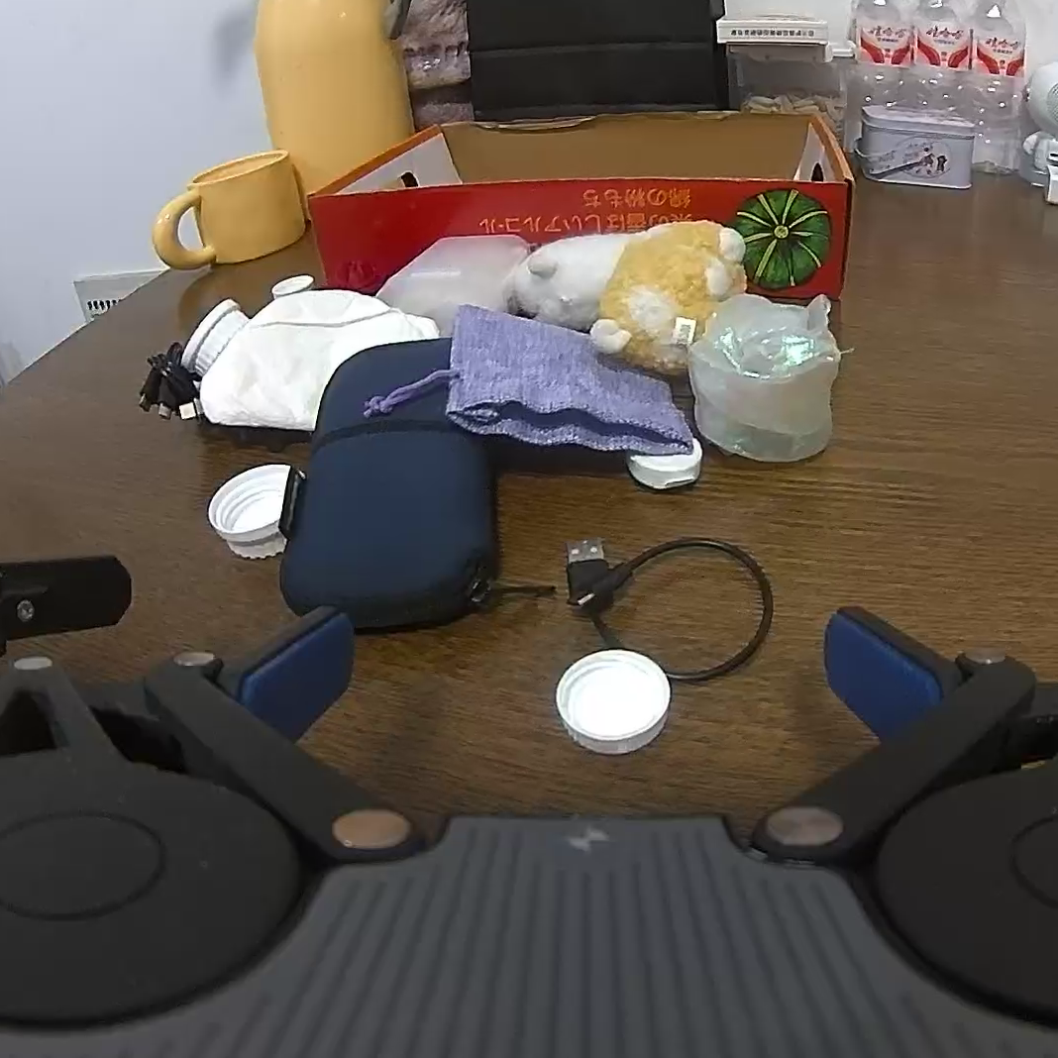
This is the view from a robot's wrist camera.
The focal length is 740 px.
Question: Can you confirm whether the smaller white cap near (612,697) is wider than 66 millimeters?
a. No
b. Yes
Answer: a.

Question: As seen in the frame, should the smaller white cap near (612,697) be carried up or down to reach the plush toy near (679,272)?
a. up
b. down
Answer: a.

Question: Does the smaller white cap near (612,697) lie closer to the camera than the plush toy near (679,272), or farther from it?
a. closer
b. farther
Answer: a.

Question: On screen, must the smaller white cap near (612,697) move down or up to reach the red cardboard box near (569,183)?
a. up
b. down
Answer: a.

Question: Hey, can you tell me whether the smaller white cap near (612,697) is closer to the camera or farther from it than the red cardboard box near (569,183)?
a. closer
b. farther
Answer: a.

